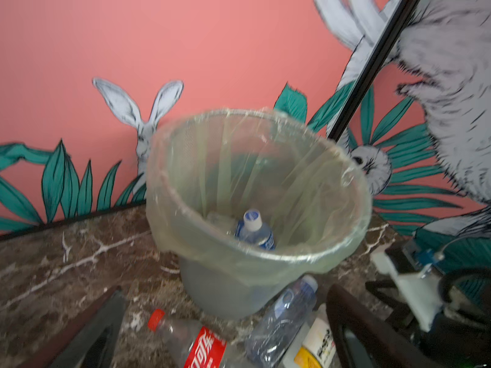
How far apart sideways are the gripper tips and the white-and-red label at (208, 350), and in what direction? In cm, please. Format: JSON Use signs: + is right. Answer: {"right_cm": -2.1}
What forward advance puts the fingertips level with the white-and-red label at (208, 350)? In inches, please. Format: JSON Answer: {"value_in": 4.2}
